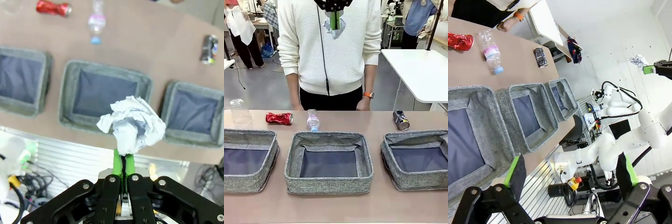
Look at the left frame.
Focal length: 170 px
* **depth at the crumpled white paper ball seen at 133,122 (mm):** 141
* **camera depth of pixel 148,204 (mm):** 81
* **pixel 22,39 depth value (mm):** 544
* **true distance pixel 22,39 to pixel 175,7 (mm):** 1403
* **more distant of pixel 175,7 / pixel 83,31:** pixel 175,7
